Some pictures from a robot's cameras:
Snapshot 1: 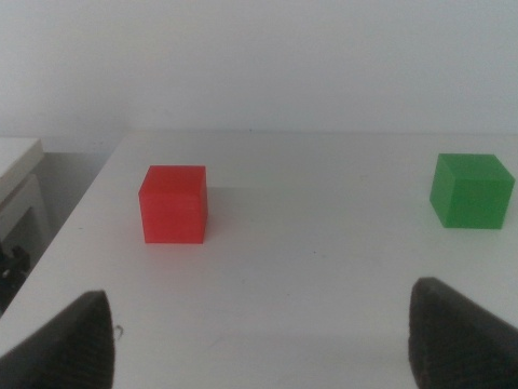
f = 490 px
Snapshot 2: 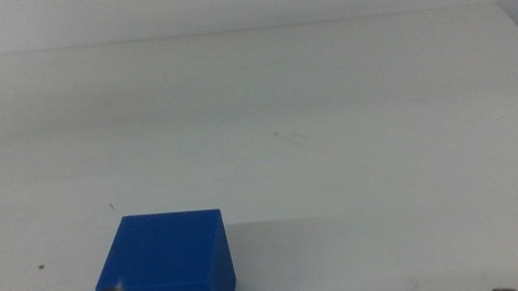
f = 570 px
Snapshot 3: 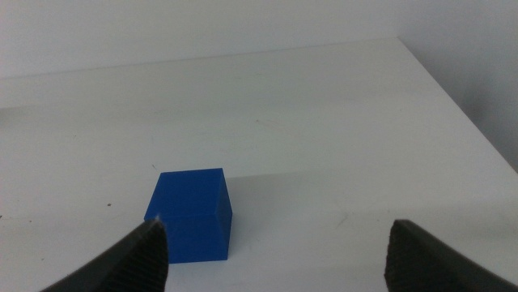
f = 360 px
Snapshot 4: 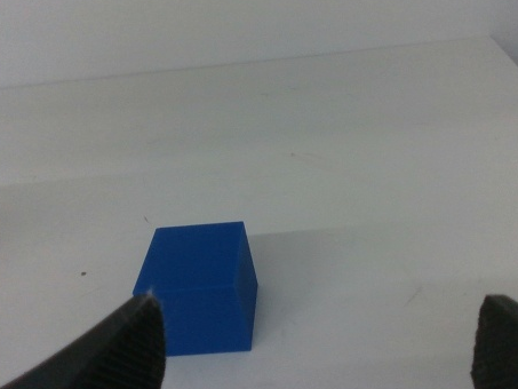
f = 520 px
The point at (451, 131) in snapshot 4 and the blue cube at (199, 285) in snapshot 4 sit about 28.2 cm from each other.
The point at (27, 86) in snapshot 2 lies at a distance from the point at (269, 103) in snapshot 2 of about 26.1 cm.
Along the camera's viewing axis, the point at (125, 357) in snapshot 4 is 9.5 cm out.
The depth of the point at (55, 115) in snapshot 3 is 52.3 cm.
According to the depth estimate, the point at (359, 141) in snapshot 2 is 41.9 cm from the camera.
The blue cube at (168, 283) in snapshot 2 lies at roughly 24.6 cm from the camera.
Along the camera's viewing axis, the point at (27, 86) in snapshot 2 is 58.8 cm out.
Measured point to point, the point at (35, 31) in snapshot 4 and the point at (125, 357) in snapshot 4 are 63.3 cm apart.
